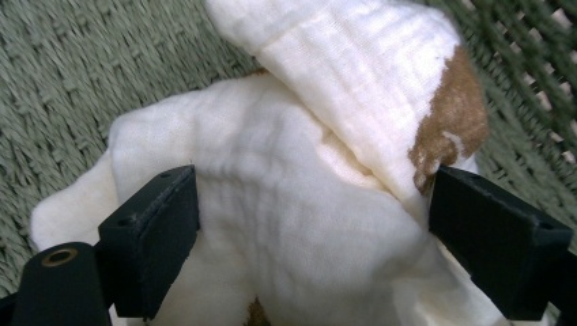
From the viewpoint of this photo, the cloth at (300, 184) is 3.4 inches away.
The distance from the camera to pixel (312, 53) is 3.4 inches.
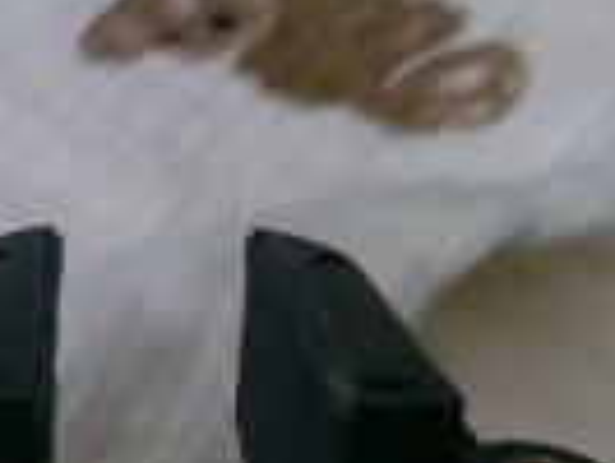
From the viewpoint of this photo, pixel (187, 432) is 5.5 inches away.
The distance from the camera to pixel (187, 34) is 7.5 inches.
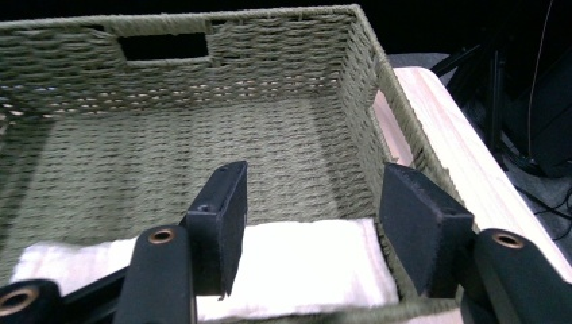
From the viewpoint of this photo, the towel at (304, 265) is 9.6 inches away.
The distance from the camera to pixel (116, 72) is 11.7 inches.
